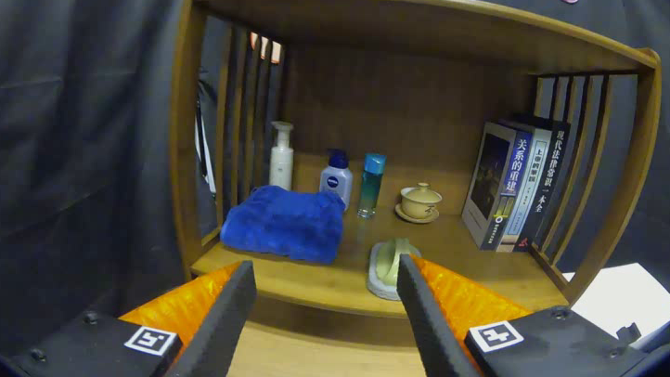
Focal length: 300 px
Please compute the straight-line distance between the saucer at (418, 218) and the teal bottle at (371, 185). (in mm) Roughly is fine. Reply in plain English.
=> Taking depth into account, the saucer at (418, 218) and the teal bottle at (371, 185) are 125mm apart.
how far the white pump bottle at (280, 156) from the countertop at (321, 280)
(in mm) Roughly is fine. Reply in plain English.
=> A straight line from the white pump bottle at (280, 156) to the countertop at (321, 280) would be 297mm long.
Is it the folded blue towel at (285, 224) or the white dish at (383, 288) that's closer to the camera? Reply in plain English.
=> Of the folded blue towel at (285, 224) and the white dish at (383, 288), the shallower in depth is the white dish.
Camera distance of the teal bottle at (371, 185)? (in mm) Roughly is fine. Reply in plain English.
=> The distance from the camera to the teal bottle at (371, 185) is 587mm.
